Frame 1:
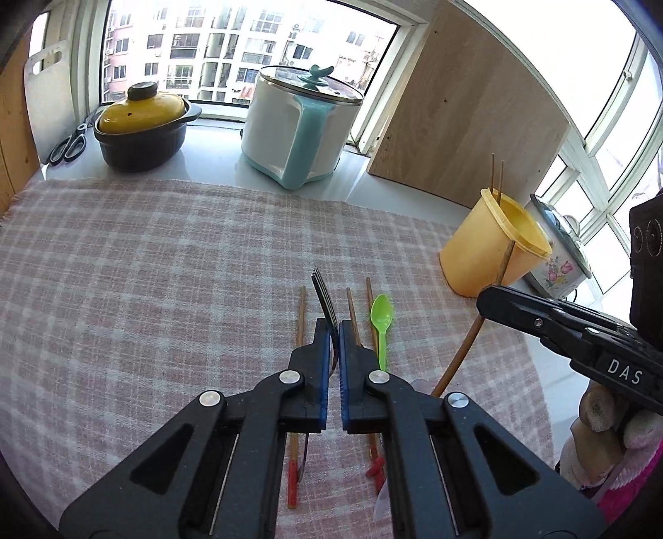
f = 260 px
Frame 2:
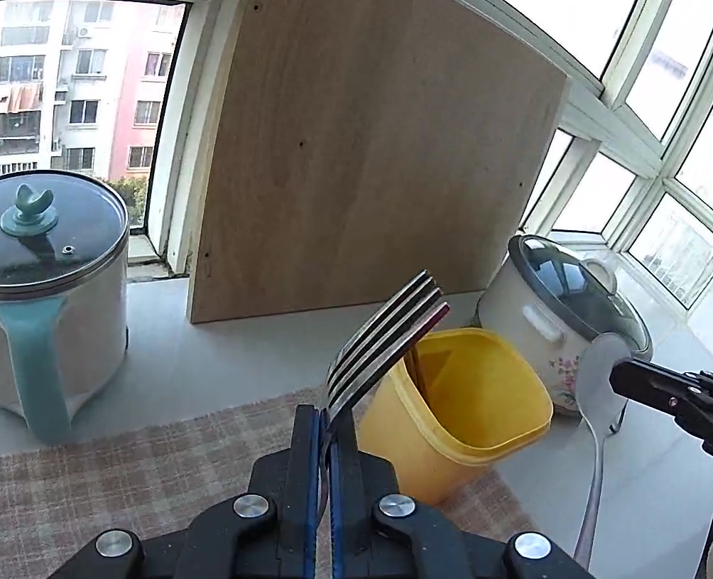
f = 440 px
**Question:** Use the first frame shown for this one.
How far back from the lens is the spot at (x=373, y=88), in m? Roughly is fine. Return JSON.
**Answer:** {"value_m": 0.44}

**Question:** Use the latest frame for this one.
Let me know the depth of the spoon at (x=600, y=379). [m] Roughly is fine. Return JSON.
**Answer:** {"value_m": 0.20}

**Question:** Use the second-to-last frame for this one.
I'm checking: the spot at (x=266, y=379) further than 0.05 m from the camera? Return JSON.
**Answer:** {"value": true}

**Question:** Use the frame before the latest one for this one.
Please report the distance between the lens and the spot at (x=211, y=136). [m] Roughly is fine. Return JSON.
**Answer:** {"value_m": 0.40}

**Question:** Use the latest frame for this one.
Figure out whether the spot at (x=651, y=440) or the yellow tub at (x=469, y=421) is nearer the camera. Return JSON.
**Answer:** {"value": "yellow tub at (x=469, y=421)"}

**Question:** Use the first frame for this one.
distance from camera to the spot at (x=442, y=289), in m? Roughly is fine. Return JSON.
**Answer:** {"value_m": 0.35}

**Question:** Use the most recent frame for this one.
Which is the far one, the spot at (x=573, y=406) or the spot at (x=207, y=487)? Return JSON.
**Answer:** {"value": "spot at (x=573, y=406)"}

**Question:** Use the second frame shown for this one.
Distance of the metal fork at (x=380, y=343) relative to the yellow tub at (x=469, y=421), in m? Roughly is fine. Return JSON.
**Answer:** {"value_m": 0.33}

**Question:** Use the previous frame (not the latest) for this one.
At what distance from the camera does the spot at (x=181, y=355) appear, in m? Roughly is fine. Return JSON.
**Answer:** {"value_m": 0.18}

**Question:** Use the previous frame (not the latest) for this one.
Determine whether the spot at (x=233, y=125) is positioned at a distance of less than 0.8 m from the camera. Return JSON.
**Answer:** {"value": true}

